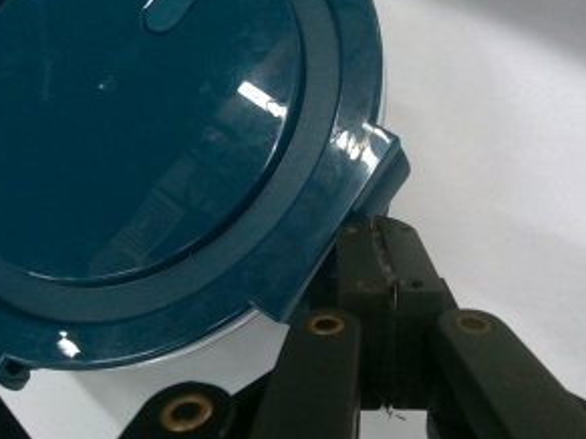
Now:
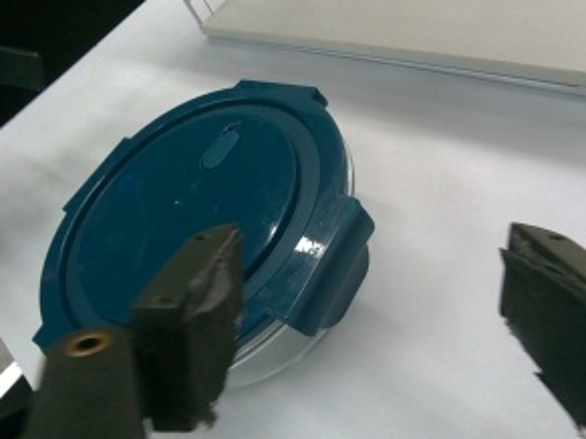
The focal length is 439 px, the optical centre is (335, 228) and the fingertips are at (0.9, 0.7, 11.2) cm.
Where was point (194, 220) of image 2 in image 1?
[132, 117]
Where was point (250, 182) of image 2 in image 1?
[220, 69]
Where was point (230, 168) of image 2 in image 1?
[191, 36]
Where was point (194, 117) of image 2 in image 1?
out of view
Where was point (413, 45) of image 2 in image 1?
out of view
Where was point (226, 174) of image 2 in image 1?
[185, 46]
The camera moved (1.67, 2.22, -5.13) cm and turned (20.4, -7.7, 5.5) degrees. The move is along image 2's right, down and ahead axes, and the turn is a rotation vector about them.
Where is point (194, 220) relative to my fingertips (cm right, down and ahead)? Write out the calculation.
Match in image 1: (132, 117)
Lens distortion: small
With the camera's turn undone = (132, 117) rotated by (-20.4, 7.7, -5.5) degrees = (201, 293)
Shift in y = 293 − 220 = 73 px
Pixels from centre = 293 − 228 = 65 px
Depth = (focal length × move down − pixels from centre × move ahead) ÷ shift = (439 × 2.22 − 65 × (-5.13)) ÷ 73 = (974.58 − (-333.45)) ÷ 73 = 1308.03 ÷ 73 = 17.9 cm
Right of the camera = (x − centre x) × depth ÷ focal length = (194 − 335) × 17.9 ÷ 439 = -5.7 cm
Down from the camera = (y − centre y) × depth ÷ focal length = (220 − 228) × 17.9 ÷ 439 = -0.3 cm
Offset = (right, down, depth) − fingertips = (-5.7, -0.3, 17.9) − (0.9, 0.7, 11.2) = (-6.6, -1.0, 6.7) cm
Between the fingers? no
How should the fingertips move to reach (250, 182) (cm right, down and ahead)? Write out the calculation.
Match in image 1: (220, 69)
Lens distortion: small
With the camera's turn undone = (220, 69) rotated by (-20.4, 7.7, -5.5) degrees = (280, 242)
Shift in y = 242 − 182 = 60 px
Pixels from centre = 242 − 228 = 14 px
Depth = (focal length × move down − pixels from centre × move ahead) ÷ shift = (439 × 2.22 − 14 × (-5.13)) ÷ 60 = (974.58 − (-71.82)) ÷ 60 = 1046.4 ÷ 60 = 17.4 cm
Right of the camera = (x − centre x) × depth ÷ focal length = (250 − 335) × 17.4 ÷ 439 = -3.4 cm
Down from the camera = (y − centre y) × depth ÷ focal length = (182 − 228) × 17.4 ÷ 439 = -1.8 cm
Offset = (right, down, depth) − fingertips = (-3.4, -1.8, 17.4) − (0.9, 0.7, 11.2) = (-4.3, -2.5, 6.2) cm
Between the fingers? no
